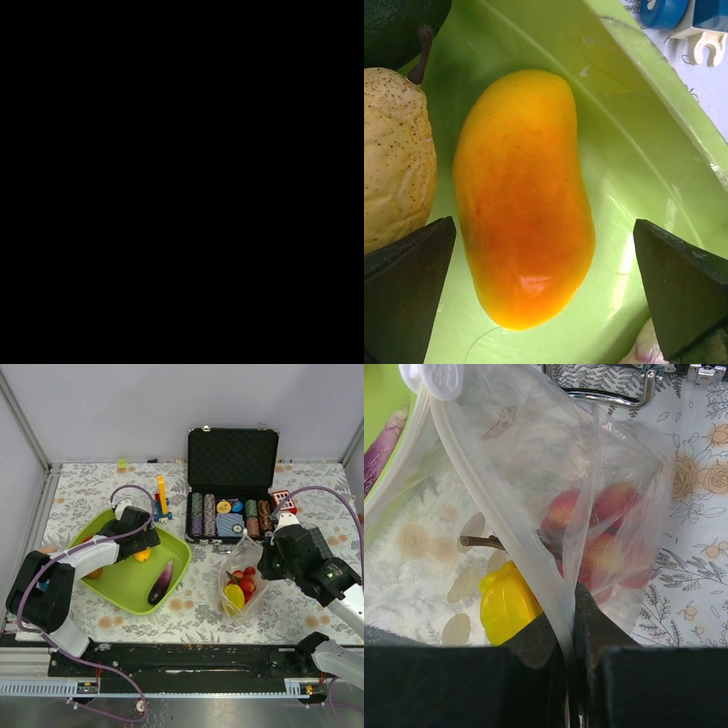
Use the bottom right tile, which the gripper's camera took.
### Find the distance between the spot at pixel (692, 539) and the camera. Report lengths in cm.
The spot at pixel (692, 539) sits about 29.6 cm away.

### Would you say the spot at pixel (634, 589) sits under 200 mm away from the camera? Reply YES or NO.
NO

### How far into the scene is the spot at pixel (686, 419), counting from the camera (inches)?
Roughly 11.4 in.

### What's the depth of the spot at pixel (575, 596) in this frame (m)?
About 0.124 m from the camera.

